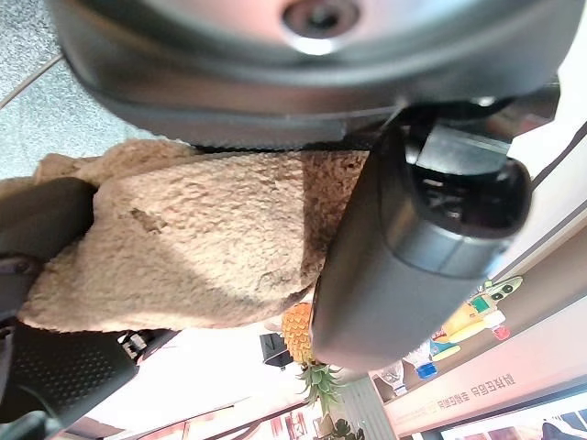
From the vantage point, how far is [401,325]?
74 mm

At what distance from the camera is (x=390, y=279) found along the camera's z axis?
0.210 ft

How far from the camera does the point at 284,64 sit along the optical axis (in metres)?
0.048

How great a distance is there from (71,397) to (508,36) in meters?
0.224

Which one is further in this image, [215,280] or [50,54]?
[50,54]

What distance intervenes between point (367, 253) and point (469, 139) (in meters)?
0.032

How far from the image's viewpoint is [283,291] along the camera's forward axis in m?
0.097

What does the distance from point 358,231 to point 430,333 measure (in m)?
0.035

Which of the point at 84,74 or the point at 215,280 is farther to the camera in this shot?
the point at 215,280

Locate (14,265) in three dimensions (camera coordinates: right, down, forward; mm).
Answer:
(-100, 12, 93)

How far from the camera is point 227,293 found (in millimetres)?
97

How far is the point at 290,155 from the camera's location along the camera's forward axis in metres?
0.080

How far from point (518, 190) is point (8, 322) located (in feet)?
0.571

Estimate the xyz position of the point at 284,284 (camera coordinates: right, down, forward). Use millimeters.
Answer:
(-8, 19, 95)

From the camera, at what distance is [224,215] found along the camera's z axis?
86 millimetres

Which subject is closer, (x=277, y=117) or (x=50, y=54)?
(x=277, y=117)

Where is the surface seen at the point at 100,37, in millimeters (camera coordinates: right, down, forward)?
(-35, -32, 46)

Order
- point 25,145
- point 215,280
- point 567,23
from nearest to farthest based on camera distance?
point 567,23
point 215,280
point 25,145

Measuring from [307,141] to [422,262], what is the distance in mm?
41

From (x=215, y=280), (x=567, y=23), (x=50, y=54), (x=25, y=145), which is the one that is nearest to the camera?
(x=567, y=23)

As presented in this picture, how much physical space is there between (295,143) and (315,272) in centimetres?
4.2

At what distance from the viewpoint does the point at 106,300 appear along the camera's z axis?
100 mm

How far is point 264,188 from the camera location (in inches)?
3.28
